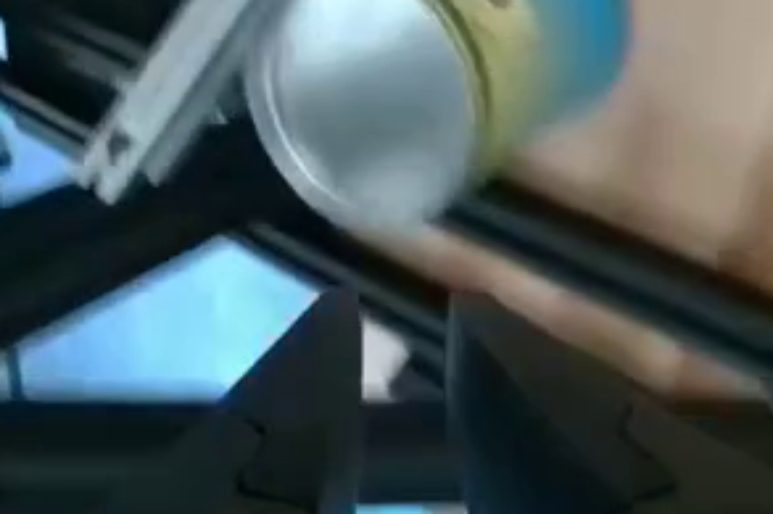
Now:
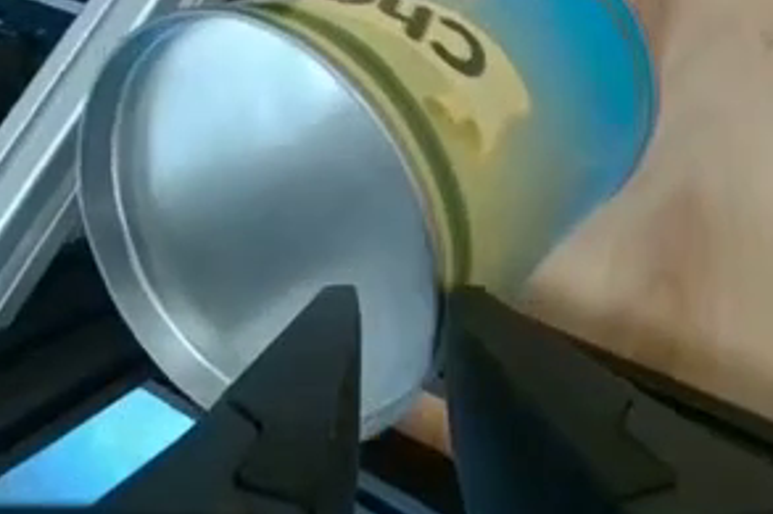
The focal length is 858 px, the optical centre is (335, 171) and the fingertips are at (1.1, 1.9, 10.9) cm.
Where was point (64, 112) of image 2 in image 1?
[216, 27]
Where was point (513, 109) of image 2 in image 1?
[531, 35]
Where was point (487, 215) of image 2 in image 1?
[505, 102]
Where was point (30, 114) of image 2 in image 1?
[186, 29]
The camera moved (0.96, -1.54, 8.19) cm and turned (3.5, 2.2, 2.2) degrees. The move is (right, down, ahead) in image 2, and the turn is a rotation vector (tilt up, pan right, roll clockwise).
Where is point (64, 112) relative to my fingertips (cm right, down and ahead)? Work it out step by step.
In image 1: (216, 27)
Lens distortion: small
Corrected for the turn = (216, 27) rotated by (-3.5, -2.2, -2.2) degrees = (179, 85)
Shift in x = 179 - 64 = 115 px
Pixels from centre = 179 - 335 = -156 px
Depth = (focal length × move right - pixels from centre × move ahead) / shift = (858 × 0.96 - (-156) × 8.19) / 115 = (823.68 - (-1277.64)) / 115 = 2101.32 / 115 = 18.3 cm
Right of the camera = (x - centre x) × depth / focal length = (64 - 335) × 18.3 / 858 = -5.8 cm
Down from the camera = (y - centre y) × depth / focal length = (112 - 171) × 18.3 / 858 = -1.3 cm
From the fingertips = (right, down, depth) - fingertips = (-5.8, -1.3, 18.3) - (1.1, 1.9, 10.9) = (-6.9, -3.2, 7.4) cm
Between the fingers? no
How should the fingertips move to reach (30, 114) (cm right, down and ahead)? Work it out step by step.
In image 1: (186, 29)
Lens distortion: small
Corrected for the turn = (186, 29) rotated by (-3.5, -2.2, -2.2) degrees = (149, 88)
Shift in x = 149 - 30 = 119 px
Pixels from centre = 149 - 335 = -186 px
Depth = (focal length × move right - pixels from centre × move ahead) / shift = (858 × 0.96 - (-186) × 8.19) / 119 = (823.68 - (-1523.34)) / 119 = 2347.02 / 119 = 19.7 cm
Right of the camera = (x - centre x) × depth / focal length = (30 - 335) × 19.7 / 858 = -7.0 cm
Down from the camera = (y - centre y) × depth / focal length = (114 - 171) × 19.7 / 858 = -1.3 cm
From the fingertips = (right, down, depth) - fingertips = (-7.0, -1.3, 19.7) - (1.1, 1.9, 10.9) = (-8.1, -3.2, 8.8) cm
Between the fingers? no
